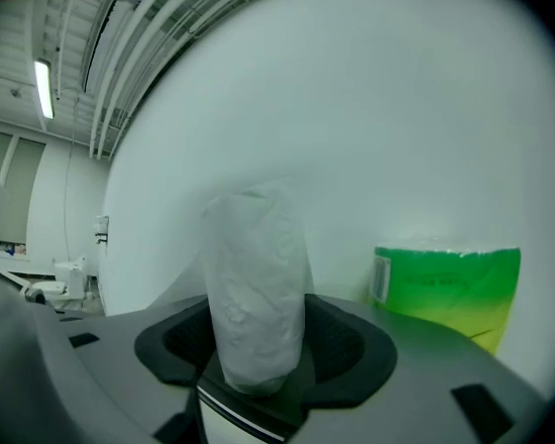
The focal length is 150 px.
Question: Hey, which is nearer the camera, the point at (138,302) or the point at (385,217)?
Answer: The point at (385,217)

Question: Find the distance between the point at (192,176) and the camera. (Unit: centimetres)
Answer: Around 25.9 cm

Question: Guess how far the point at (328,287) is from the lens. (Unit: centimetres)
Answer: Around 13.6 cm

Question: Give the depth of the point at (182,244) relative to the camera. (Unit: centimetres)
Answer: Around 24.9 cm

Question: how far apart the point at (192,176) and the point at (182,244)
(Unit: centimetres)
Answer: Around 13.3 cm

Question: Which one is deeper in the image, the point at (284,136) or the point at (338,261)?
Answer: The point at (284,136)

